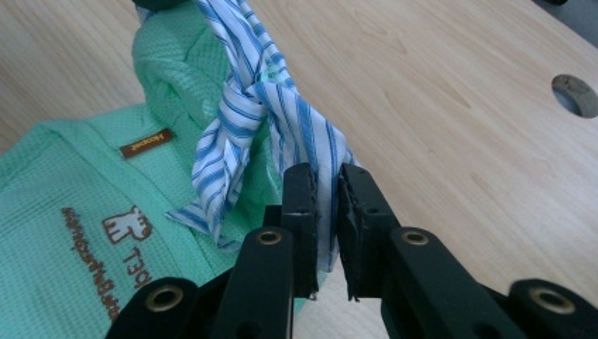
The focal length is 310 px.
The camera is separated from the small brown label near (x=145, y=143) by 19.0 cm.
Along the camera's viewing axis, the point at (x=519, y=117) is 26.0 cm out.
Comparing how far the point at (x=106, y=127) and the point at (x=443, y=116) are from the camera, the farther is the point at (x=443, y=116).
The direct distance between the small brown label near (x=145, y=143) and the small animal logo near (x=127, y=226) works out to 5.2 cm.
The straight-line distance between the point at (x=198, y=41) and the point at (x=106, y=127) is 11.6 cm.
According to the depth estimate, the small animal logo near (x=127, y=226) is 17.3 cm from the camera.
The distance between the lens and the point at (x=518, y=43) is 30.1 cm.
